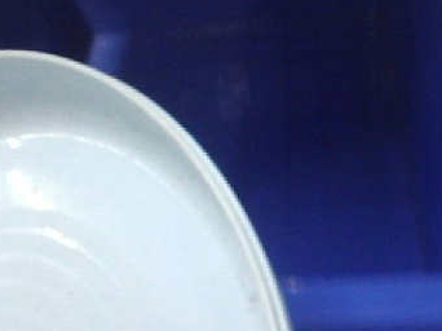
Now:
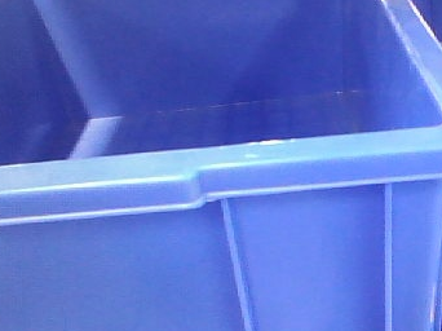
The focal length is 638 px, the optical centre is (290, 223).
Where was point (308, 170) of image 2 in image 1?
[366, 329]
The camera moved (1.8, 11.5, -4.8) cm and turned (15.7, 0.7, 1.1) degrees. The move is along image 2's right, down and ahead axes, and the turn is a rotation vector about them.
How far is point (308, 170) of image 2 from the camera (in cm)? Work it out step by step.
Match in image 1: (366, 329)
Lens distortion: small
Corrected for the turn = (366, 329) rotated by (-15.7, -0.7, -1.1) degrees = (368, 520)
Parallax in y = 520 − 170 = 350 px
Pixels from centre = 520 − 223 = 297 px
Depth = (focal length × move down − pixels from centre × move ahead) ÷ parallax = (638 × 11.5 − 297 × (-4.8)) ÷ 350 = (7337 − (-1425.6)) ÷ 350 = 8762.6 ÷ 350 = 25.0 cm
